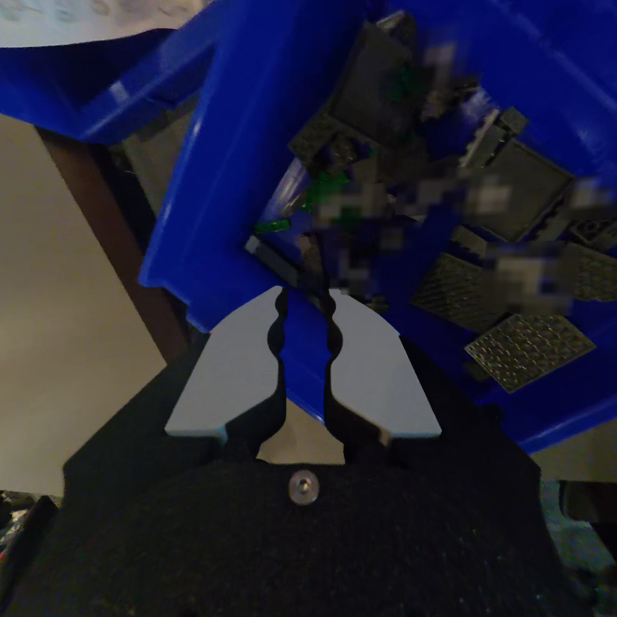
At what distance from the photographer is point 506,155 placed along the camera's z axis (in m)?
0.163

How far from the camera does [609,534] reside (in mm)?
349

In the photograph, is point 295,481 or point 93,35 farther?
point 93,35

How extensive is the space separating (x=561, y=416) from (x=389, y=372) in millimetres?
195

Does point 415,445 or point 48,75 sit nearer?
point 415,445

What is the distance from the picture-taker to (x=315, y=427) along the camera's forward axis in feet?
1.010

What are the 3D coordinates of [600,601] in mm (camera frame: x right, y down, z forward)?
(1426, 1429, 1264)

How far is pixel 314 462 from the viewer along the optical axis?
0.334 meters

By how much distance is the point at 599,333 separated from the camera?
19.4 cm

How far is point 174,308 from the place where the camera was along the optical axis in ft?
0.829

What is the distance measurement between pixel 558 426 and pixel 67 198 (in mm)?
388

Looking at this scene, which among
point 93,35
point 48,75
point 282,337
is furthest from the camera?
point 48,75

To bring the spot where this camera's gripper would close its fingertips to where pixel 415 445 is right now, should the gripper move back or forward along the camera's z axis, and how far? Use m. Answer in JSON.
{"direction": "back", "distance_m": 0.083}

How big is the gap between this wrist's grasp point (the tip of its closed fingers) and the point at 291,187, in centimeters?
10.8

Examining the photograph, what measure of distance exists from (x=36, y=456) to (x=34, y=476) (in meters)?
0.069

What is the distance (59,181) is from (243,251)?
0.134 m

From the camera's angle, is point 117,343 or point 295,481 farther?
point 117,343

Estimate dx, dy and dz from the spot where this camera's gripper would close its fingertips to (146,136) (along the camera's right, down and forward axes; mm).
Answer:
(-135, -137, 75)

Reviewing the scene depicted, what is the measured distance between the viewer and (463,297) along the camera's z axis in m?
0.202

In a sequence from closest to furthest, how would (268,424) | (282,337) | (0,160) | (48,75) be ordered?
(268,424)
(282,337)
(48,75)
(0,160)

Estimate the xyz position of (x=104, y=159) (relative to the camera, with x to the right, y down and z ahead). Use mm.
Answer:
(-172, -126, 218)

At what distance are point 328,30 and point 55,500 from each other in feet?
4.032

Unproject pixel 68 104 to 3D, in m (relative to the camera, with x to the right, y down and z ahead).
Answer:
(-0.161, -0.136, 0.173)

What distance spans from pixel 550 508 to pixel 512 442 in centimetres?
137.5

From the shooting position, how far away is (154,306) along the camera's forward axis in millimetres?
233

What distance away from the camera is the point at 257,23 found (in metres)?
0.100

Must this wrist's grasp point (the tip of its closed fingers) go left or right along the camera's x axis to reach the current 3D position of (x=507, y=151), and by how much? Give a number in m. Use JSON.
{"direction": "right", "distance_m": 0.126}
